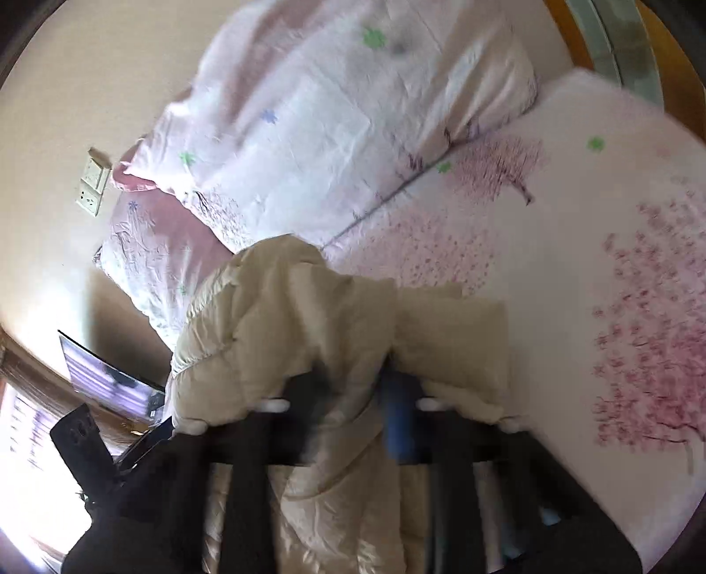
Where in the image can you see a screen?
[106, 380]

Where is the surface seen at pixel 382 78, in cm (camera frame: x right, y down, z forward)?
(3.2, -22.0, 22.2)

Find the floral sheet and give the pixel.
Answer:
[596, 274]

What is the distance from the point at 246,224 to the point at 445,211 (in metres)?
0.290

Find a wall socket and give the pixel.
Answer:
(93,181)

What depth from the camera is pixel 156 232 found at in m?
0.428

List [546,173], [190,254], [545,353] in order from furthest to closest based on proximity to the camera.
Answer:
1. [190,254]
2. [546,173]
3. [545,353]

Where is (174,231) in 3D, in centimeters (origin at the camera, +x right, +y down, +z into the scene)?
(-34.3, -11.1, 43.7)

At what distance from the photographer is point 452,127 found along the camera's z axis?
0.276 meters

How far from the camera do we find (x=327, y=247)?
1.322ft

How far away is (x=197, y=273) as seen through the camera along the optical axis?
0.475 metres

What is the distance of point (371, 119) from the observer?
0.258 metres

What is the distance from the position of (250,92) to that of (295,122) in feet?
0.216

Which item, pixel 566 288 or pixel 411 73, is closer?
pixel 566 288

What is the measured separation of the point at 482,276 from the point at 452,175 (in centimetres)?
16.7

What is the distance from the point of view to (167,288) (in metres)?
0.482

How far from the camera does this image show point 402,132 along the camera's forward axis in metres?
0.273

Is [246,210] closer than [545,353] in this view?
No

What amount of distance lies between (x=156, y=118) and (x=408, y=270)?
0.376 meters

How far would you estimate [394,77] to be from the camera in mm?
222
